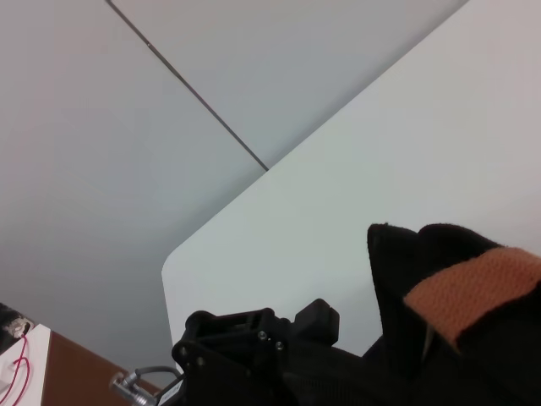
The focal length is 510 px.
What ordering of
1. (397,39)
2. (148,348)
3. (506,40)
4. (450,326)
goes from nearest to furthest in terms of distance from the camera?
(450,326)
(506,40)
(397,39)
(148,348)

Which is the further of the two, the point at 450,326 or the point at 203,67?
the point at 203,67

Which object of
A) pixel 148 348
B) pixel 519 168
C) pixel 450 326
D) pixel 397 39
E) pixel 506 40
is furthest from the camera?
pixel 148 348

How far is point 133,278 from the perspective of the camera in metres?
0.726

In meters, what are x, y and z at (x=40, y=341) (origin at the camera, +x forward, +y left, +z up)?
(1.182, 0.540, -0.313)

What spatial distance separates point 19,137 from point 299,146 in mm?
325

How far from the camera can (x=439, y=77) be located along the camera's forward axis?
1.843 ft

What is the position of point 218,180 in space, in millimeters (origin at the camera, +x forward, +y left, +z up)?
(674, 77, 31)

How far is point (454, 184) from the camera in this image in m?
0.454

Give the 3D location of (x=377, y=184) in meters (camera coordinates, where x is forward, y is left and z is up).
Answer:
(0.514, -0.101, 0.020)

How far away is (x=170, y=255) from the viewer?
675 mm

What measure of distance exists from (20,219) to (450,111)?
51.6cm

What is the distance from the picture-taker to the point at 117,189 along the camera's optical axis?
0.645 meters

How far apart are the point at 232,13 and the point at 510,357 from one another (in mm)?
496

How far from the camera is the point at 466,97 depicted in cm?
51.6

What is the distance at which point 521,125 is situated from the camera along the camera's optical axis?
1.475 ft

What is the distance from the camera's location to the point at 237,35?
1.912 ft

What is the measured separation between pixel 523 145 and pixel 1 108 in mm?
523

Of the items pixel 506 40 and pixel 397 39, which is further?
pixel 397 39

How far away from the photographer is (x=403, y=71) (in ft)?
2.004

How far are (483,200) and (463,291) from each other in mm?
268

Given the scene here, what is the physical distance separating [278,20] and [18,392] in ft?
3.188
